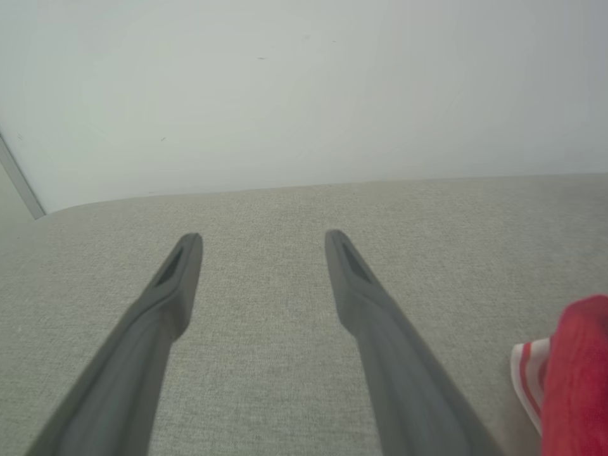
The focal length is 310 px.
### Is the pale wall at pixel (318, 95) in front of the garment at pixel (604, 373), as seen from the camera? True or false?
false

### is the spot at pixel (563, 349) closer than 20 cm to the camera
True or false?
true

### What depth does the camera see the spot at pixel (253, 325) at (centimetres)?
22.9

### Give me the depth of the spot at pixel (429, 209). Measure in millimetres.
348

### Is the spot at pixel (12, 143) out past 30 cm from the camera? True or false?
true

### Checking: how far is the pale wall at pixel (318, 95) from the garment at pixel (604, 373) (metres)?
0.503

